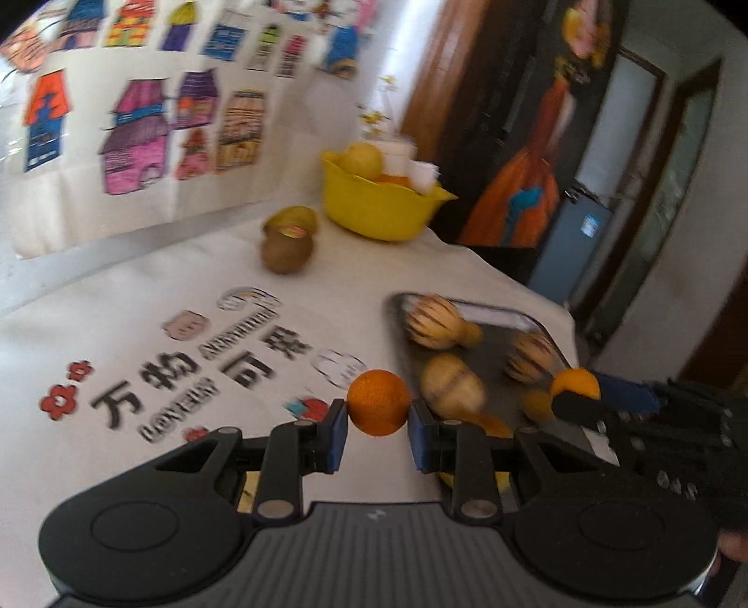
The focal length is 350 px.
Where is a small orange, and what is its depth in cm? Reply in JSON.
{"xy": [377, 397], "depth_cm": 14.5}
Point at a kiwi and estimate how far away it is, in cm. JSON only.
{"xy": [286, 248], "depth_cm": 33.6}
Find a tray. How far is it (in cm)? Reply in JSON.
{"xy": [499, 323], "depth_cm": 39.9}
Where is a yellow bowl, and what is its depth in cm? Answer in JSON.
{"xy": [383, 212], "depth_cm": 46.2}
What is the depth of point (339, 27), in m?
0.360
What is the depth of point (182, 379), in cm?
20.9
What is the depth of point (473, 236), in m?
0.975
